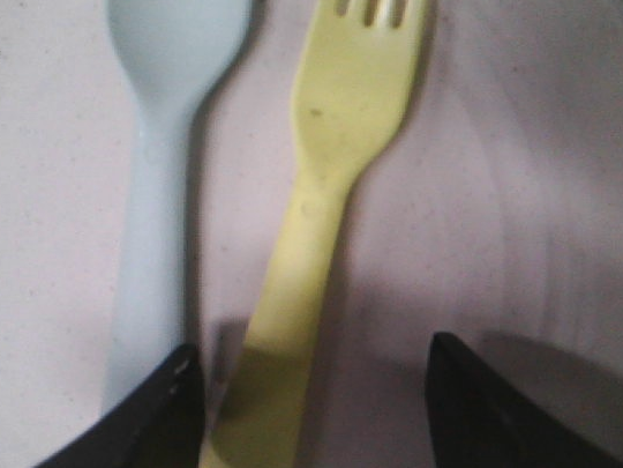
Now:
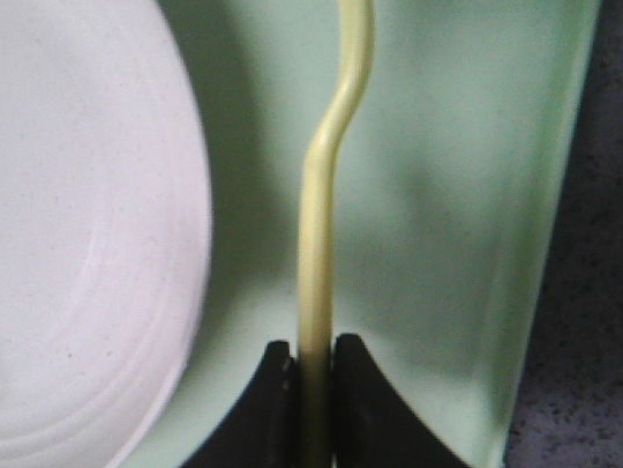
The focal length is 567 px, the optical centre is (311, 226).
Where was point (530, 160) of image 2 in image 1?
out of view
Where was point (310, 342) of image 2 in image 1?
moved
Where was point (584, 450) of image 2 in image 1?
out of view
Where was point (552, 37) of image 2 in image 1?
out of view
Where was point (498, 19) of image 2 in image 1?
out of view
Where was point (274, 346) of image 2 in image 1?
on the gripper
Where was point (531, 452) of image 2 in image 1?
out of view
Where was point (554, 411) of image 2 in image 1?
out of view
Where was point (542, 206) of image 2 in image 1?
out of view
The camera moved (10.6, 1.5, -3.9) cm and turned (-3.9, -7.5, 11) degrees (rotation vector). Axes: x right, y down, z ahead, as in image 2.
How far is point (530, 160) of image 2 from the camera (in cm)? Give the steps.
In image 1: out of view, so can't triangulate
Depth by eye: about 14.0 cm
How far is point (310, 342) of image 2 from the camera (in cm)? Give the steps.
In image 1: it moved, so can't triangulate
Depth by eye: about 10.9 cm
